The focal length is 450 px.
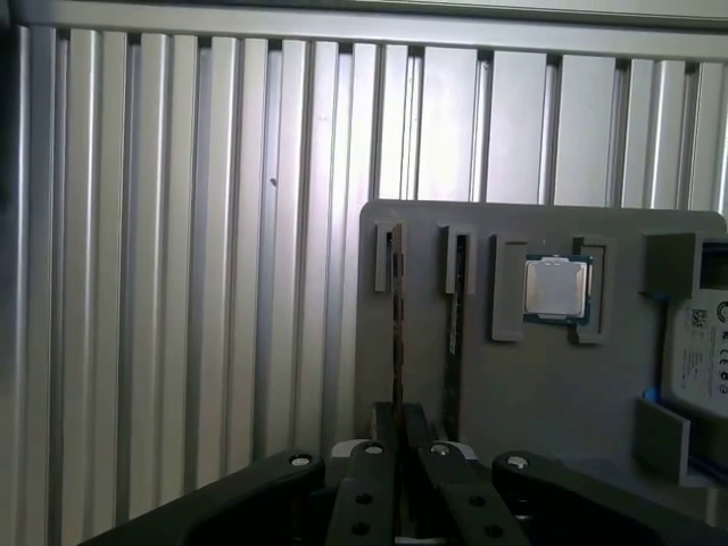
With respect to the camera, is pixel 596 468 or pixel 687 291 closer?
pixel 687 291

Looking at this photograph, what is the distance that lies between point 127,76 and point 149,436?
0.21 m

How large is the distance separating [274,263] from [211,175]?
0.201 ft

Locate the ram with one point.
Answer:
(395, 342)

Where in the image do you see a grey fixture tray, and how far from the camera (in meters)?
[535,388], 0.253 meters

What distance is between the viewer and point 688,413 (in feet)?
0.75

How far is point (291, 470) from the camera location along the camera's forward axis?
0.10 m

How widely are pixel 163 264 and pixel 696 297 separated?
11.24 inches

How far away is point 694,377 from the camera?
0.738 feet

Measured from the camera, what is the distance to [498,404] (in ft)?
0.83

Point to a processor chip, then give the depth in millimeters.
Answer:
(556, 288), 241 millimeters

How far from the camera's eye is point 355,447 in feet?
0.40

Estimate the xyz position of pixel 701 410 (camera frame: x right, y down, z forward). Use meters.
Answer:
(0.166, 0.065, 0.219)

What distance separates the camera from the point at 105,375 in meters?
0.26

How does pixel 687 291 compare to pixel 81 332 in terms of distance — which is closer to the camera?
pixel 687 291

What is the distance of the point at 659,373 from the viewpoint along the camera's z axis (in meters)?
0.25

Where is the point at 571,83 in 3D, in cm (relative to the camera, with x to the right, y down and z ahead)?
(11.7, -11.0, 25.2)

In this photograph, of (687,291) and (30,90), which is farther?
(30,90)

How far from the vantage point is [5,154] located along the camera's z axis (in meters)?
0.25

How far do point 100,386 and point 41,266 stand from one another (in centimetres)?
7.7
